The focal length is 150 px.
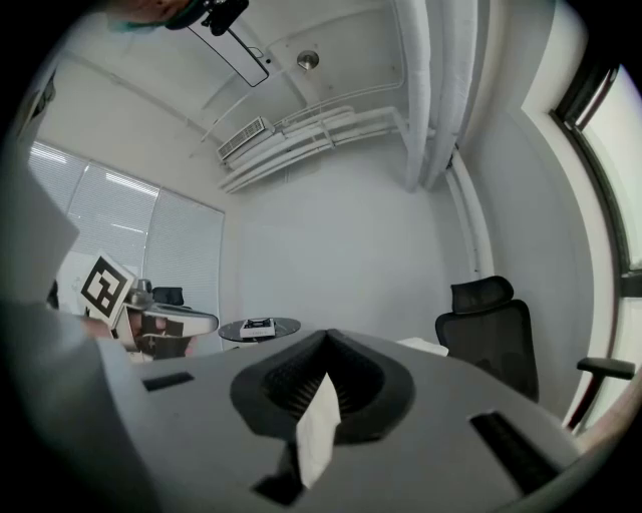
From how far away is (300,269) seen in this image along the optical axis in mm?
1876

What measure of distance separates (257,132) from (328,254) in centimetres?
177.7

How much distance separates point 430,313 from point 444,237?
75.3 cm

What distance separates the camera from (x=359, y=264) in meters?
1.60

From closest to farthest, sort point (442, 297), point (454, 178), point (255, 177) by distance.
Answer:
point (454, 178), point (442, 297), point (255, 177)

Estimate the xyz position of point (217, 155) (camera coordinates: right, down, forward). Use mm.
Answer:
(-2002, -1834, 2170)

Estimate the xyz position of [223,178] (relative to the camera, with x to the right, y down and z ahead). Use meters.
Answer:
(-1.871, -1.389, 2.313)

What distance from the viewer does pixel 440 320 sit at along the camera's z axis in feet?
1.90

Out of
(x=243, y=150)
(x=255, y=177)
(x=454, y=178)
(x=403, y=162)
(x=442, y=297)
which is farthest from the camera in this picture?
(x=255, y=177)

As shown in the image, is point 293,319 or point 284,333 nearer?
point 284,333

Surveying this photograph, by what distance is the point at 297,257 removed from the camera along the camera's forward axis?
6.320 ft

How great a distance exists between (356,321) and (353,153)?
84.23 inches

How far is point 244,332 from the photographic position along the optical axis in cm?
98.4

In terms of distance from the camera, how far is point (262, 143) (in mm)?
1677

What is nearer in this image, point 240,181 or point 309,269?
point 309,269

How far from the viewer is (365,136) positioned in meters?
1.51

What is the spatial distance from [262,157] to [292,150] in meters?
0.43

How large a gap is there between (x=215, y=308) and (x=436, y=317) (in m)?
2.88

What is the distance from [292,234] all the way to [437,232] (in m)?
1.73

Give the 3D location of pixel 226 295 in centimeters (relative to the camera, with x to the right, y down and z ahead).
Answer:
(-160.0, 66.6, 216.0)

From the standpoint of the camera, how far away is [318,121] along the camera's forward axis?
4.897 ft

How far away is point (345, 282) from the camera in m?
1.62
